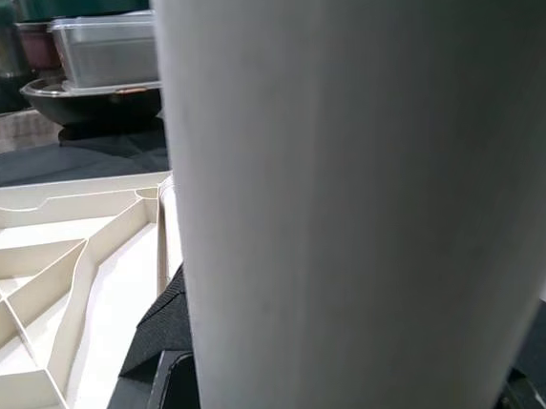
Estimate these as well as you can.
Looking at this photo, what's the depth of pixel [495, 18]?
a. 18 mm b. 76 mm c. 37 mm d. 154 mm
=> c. 37 mm
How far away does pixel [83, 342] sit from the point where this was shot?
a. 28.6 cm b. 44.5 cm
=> a. 28.6 cm
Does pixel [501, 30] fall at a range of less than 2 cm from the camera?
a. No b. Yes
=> a. No
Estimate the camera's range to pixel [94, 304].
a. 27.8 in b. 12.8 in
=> b. 12.8 in
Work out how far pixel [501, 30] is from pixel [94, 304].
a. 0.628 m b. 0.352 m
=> b. 0.352 m
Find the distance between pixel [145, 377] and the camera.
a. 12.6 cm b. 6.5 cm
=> b. 6.5 cm
